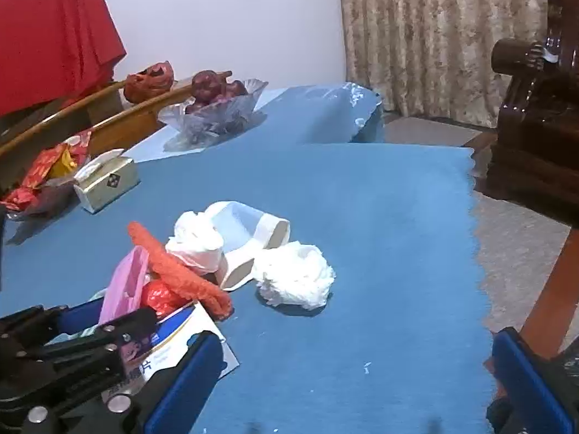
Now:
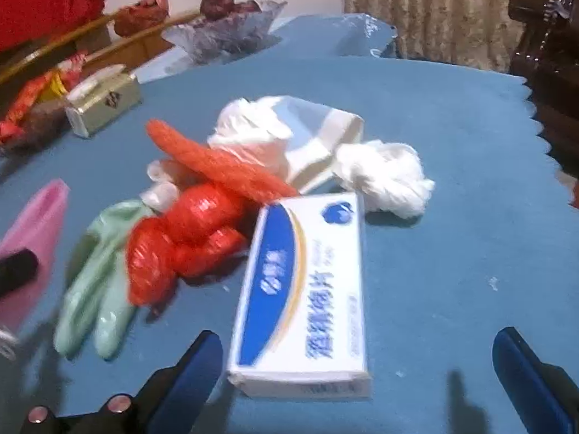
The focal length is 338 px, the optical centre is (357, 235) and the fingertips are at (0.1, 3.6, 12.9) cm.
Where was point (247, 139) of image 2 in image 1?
[188, 249]
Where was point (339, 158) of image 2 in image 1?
[255, 263]
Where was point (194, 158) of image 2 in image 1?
[152, 261]
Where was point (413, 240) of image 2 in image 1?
[312, 328]
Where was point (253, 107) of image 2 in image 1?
[197, 219]
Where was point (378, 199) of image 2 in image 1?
[281, 297]
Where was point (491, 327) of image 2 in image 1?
[355, 405]
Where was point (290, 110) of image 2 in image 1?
[233, 214]
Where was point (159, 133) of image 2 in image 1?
[135, 234]
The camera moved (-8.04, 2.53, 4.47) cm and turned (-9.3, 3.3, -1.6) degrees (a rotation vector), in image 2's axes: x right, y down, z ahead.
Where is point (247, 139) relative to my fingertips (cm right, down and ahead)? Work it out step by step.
In image 1: (188, 249)
Lens distortion: too large to triangulate
Depth by eye: about 18.7 cm
Right of the camera: about -6.5 cm
Down from the camera: about -5.7 cm
From the fingertips = (right, down, depth) - fingertips = (-6.5, -5.7, 18.7) - (0.1, 3.6, 12.9) = (-6.6, -9.3, 5.8) cm
Is that point where the fingertips would close? no
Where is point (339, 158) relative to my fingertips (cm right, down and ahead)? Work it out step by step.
In image 1: (255, 263)
Lens distortion: small
Without the rotation = (255, 263) rotated by (9.3, -3.3, 1.6) degrees = (233, 205)
Disparity in x = 233 - 339 = -106 px
Pixels from centre = 233 - 357 = -124 px
Depth = (focal length * move right - pixels from centre * move ahead) / disparity = (338 * (-8.04) - (-124) * 4.47) / (-106) = (-2717.52 - (-554.28)) / (-106) = -2163.24 / (-106) = 20.4 cm
Right of the camera = (x - centre x) * depth / focal length = (339 - 357) * 20.4 / 338 = -1.1 cm
Down from the camera = (y - centre y) * depth / focal length = (158 - 235) * 20.4 / 338 = -4.6 cm
From the fingertips = (right, down, depth) - fingertips = (-1.1, -4.6, 20.4) - (0.1, 3.6, 12.9) = (-1.2, -8.2, 7.5) cm
Is that point where the fingertips would close? no
